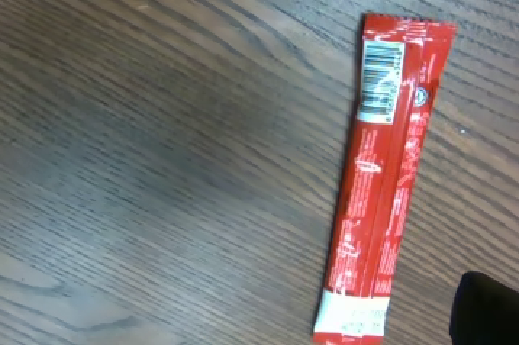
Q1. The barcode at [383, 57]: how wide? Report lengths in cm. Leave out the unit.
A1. 1.5

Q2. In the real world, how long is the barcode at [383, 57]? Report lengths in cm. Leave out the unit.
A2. 3.2

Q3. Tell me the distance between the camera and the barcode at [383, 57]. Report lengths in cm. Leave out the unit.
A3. 18.8

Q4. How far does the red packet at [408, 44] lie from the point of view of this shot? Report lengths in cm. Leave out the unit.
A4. 18.6

